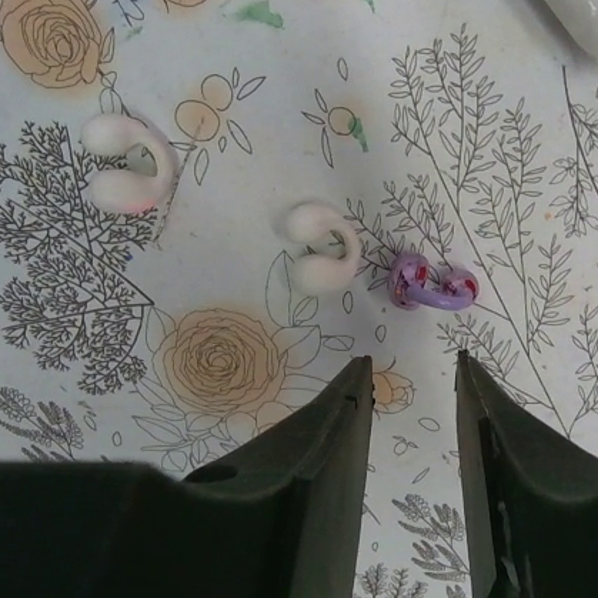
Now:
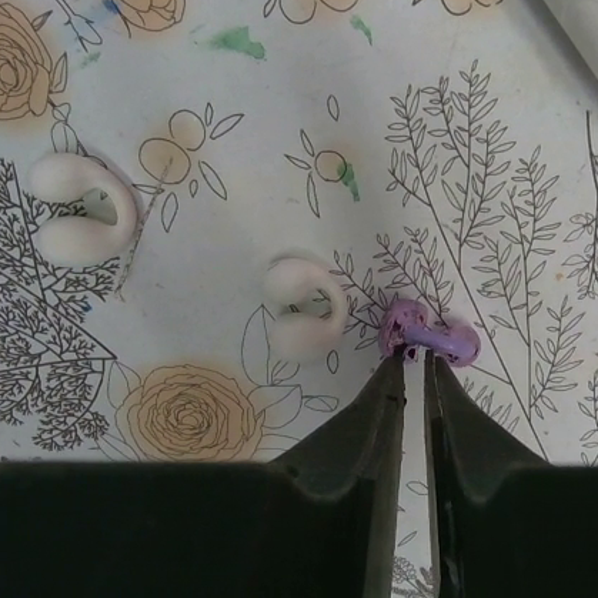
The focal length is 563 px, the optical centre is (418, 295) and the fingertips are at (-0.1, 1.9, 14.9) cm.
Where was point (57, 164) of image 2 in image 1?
[105, 123]
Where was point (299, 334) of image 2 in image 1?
[316, 275]
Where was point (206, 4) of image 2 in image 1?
out of view
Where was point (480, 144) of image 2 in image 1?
[471, 98]
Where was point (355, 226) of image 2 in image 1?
[364, 175]
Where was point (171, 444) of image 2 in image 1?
[203, 386]
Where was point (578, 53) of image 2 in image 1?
[551, 10]
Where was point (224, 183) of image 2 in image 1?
[249, 139]
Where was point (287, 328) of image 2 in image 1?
[306, 270]
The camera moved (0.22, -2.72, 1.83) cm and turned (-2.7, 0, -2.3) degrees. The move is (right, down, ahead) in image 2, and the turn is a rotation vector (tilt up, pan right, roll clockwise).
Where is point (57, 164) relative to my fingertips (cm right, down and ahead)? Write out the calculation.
In image 1: (105, 123)
Lens distortion: small
Corrected for the turn = (105, 123) rotated by (2.7, 0, 2.3) degrees = (108, 81)
Disparity in y = 81 - 164 = -83 px
Pixels from centre = 81 - 295 = -214 px
Depth = (focal length * move down - pixels from centre * move ahead) / disparity = (563 * (-2.72) - (-214) * 1.83) / (-83) = (-1531.36 - (-391.62)) / (-83) = -1139.74 / (-83) = 13.7 cm
Right of the camera = (x - centre x) * depth / focal length = (57 - 418) * 13.7 / 563 = -8.8 cm
Down from the camera = (y - centre y) * depth / focal length = (164 - 295) * 13.7 / 563 = -3.2 cm
Offset = (right, down, depth) - fingertips = (-8.8, -3.2, 13.7) - (-0.1, 1.9, 14.9) = (-8.7, -5.1, -1.2) cm
Between the fingers? no
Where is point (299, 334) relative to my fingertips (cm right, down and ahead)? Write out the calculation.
In image 1: (316, 275)
Lens distortion: small
Corrected for the turn = (316, 275) rotated by (2.7, 0, 2.3) degrees = (317, 244)
Disparity in y = 244 - 334 = -90 px
Pixels from centre = 244 - 295 = -51 px
Depth = (focal length * move down - pixels from centre * move ahead) / disparity = (563 * (-2.72) - (-51) * 1.83) / (-90) = (-1531.36 - (-93.33)) / (-90) = -1438.03 / (-90) = 16.0 cm
Right of the camera = (x - centre x) * depth / focal length = (299 - 418) * 16.0 / 563 = -3.4 cm
Down from the camera = (y - centre y) * depth / focal length = (334 - 295) * 16.0 / 563 = 1.1 cm
Offset = (right, down, depth) - fingertips = (-3.4, 1.1, 16.0) - (-0.1, 1.9, 14.9) = (-3.3, -0.8, 1.1) cm
Between the fingers? maybe
